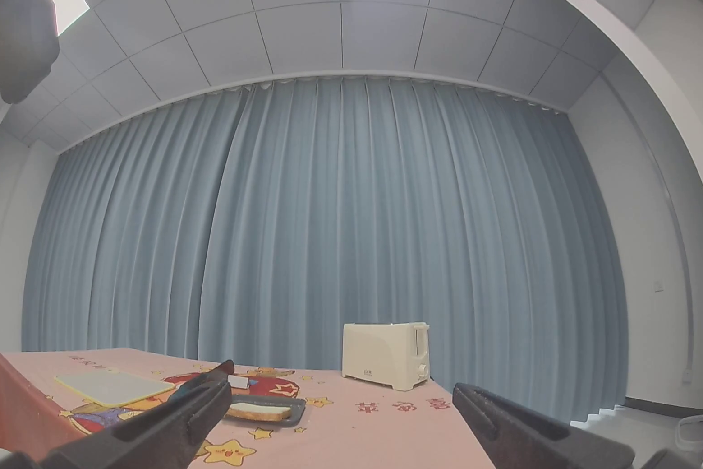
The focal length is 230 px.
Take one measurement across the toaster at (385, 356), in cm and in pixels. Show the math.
Real size ~ 23.2 cm
Opposite edges: (342, 356), (429, 356)
Size in pixels = 429 - 342 = 87 px
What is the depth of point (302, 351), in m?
1.196
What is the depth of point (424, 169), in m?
1.347
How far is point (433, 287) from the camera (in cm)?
123.6
